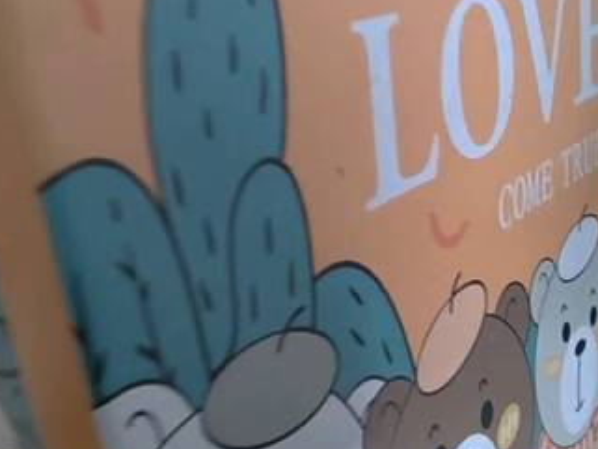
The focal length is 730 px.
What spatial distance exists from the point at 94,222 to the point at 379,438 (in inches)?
2.26

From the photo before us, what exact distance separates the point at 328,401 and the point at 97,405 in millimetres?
35

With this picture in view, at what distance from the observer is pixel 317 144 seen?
0.286 feet

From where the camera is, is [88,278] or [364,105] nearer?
[88,278]

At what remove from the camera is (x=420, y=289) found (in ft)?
0.35

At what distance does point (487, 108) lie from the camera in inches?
4.59

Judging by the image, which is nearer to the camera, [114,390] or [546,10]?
[114,390]

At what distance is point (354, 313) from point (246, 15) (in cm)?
4.1

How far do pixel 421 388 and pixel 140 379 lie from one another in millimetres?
54

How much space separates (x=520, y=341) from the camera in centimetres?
13.5

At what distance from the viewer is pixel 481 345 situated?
12.4 centimetres

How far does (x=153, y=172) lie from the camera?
6.9cm

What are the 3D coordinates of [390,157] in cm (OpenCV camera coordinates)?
(1.2, -0.9, 9.9)

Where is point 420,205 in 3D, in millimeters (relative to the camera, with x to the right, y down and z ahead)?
(17, -3, 105)

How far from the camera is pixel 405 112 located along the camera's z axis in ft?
0.33

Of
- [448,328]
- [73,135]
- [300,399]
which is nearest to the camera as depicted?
[73,135]

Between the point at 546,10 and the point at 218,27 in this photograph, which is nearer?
the point at 218,27

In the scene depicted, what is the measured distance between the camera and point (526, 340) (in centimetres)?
13.6

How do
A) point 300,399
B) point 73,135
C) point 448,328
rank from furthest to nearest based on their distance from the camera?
point 448,328, point 300,399, point 73,135

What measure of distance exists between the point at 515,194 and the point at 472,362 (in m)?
0.03

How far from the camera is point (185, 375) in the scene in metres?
0.07

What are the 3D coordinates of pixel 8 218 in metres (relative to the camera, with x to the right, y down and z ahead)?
(-0.027, -0.001, 0.065)
